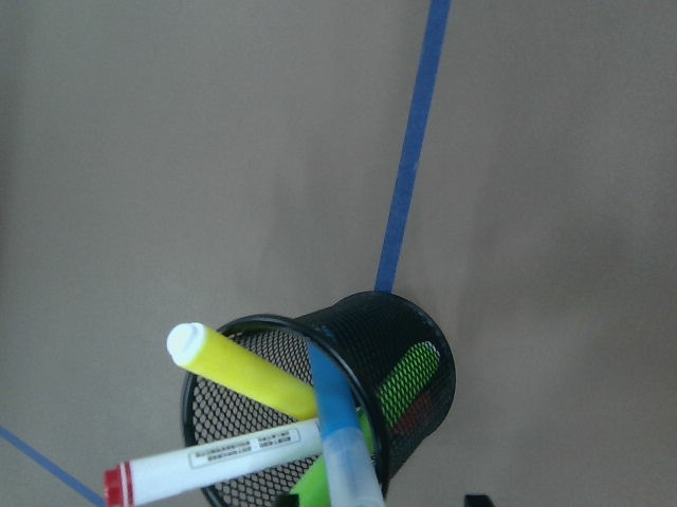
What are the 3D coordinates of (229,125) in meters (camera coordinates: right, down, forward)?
(-0.067, -0.077, 0.296)

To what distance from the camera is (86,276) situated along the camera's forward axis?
14.56 inches

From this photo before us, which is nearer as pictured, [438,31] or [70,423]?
[438,31]

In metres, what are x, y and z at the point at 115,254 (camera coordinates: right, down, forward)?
(-0.161, 0.002, 0.353)

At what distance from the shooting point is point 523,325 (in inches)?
8.79

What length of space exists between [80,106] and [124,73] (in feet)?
0.17

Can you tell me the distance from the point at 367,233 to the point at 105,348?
0.763 feet

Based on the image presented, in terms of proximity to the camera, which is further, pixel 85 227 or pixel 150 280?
pixel 85 227

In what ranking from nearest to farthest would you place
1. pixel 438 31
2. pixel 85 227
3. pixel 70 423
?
pixel 438 31, pixel 85 227, pixel 70 423

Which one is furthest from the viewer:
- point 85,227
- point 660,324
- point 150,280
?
point 85,227

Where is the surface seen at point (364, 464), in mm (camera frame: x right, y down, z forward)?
(8, 69, 159)

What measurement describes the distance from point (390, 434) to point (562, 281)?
0.10 m

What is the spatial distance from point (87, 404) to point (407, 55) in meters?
0.34

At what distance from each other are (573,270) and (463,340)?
59mm

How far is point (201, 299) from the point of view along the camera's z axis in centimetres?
31.6

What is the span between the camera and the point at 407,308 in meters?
0.24

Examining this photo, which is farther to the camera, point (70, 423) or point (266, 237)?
point (70, 423)

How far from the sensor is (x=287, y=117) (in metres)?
0.28

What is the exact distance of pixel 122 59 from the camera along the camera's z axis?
33.8 centimetres

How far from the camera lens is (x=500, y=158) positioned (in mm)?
223

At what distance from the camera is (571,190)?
21.0 centimetres

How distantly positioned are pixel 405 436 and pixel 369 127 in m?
0.15

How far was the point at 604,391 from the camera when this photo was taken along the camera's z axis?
20.9cm
